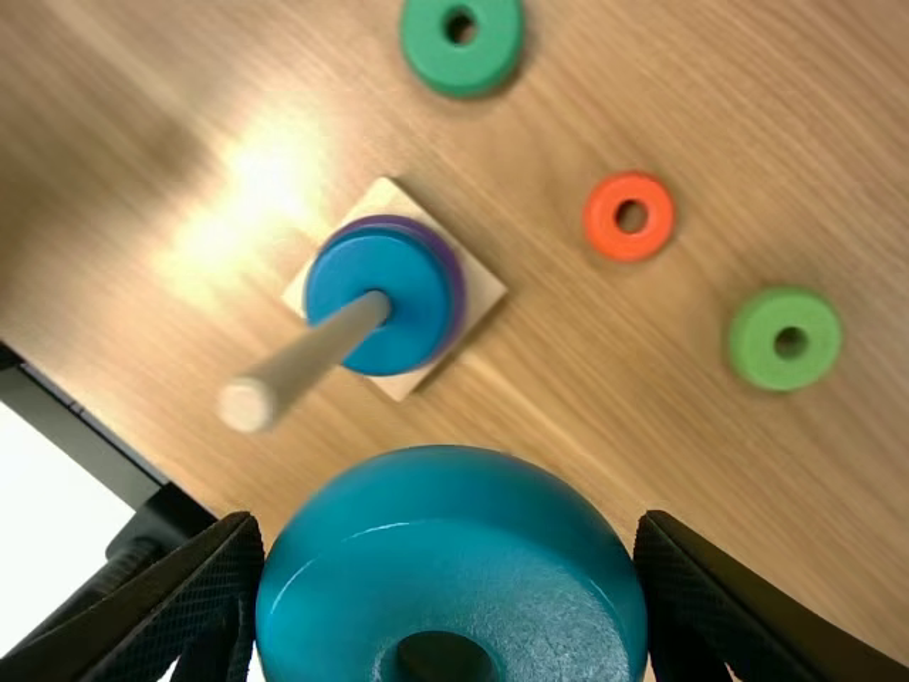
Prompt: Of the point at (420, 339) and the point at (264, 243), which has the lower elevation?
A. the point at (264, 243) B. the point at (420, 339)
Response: A. the point at (264, 243)

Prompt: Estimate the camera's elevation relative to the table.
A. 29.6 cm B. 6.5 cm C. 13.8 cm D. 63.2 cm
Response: A. 29.6 cm

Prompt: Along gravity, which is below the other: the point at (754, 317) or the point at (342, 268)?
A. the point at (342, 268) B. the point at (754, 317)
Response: B. the point at (754, 317)

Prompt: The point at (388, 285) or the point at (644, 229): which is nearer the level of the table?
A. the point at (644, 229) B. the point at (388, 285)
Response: A. the point at (644, 229)

